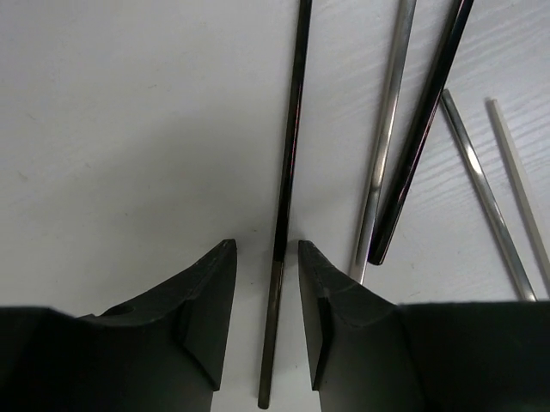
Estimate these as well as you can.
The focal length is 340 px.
1. is the gripper right of the thin dark chopstick seen at (288, 163)
A. Yes
B. No
B
2. What is the depth gap between the gripper fingertips and the thin dark chopstick seen at (288, 163), along the approach direction only?
0.018 m.
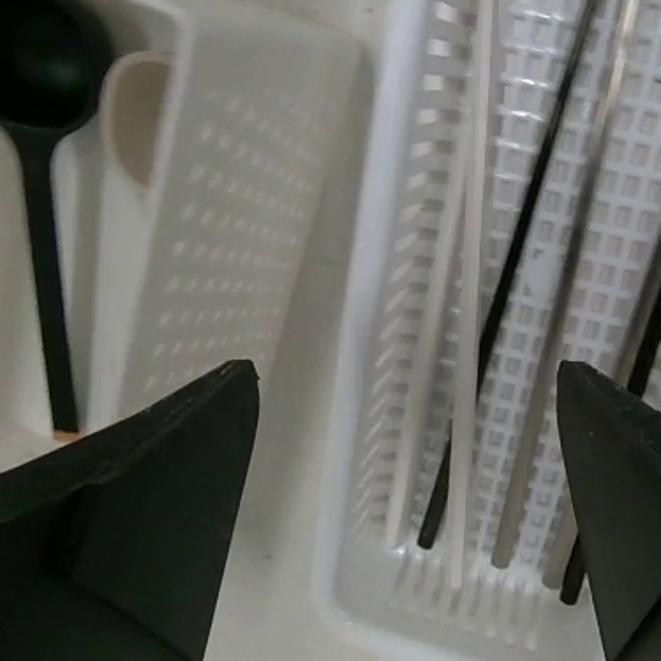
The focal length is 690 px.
3. is the gripper right of the sticks seen at (517, 244)
A. No
B. Yes
A
4. What is the depth gap between the gripper fingertips and the black spoon seen at (27, 62), along the approach direction only?
A. 0.109 m
B. 0.226 m
A
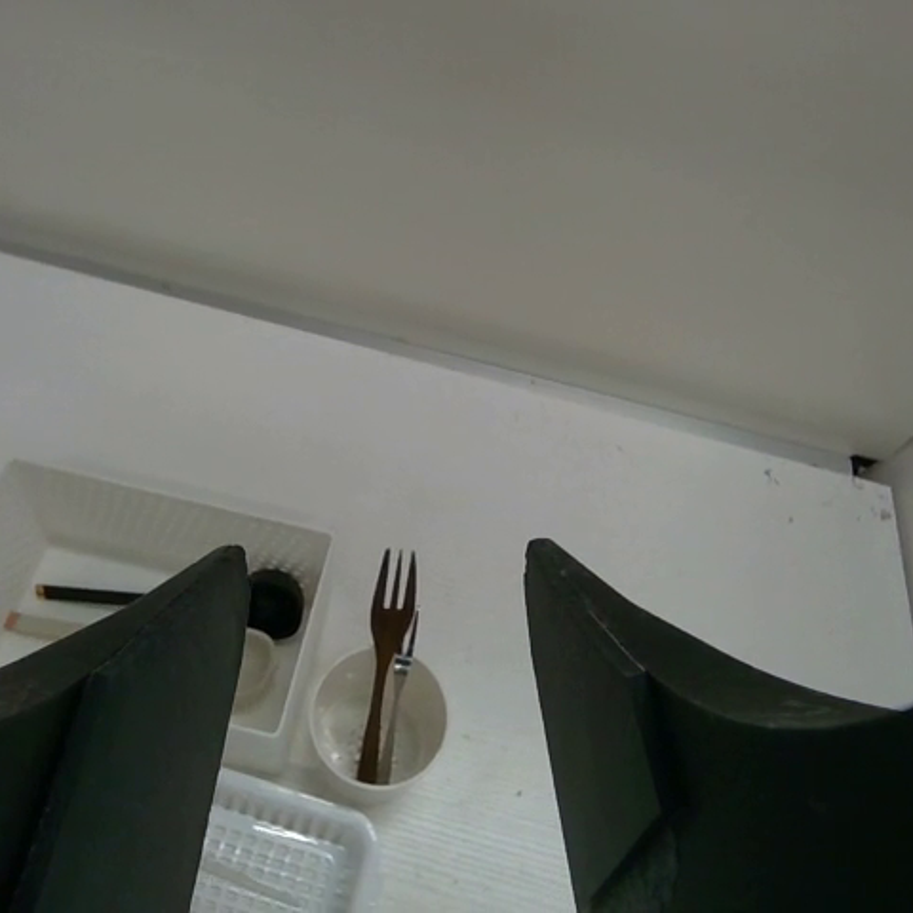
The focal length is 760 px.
5. is the gripper right of the cup seen at (425, 738)
A. Yes
B. No
B
6. What is the depth gap between the gripper fingertips and the cup seen at (425, 738), along the approach direction only?
A. 0.070 m
B. 0.109 m
C. 0.262 m
D. 0.169 m
A
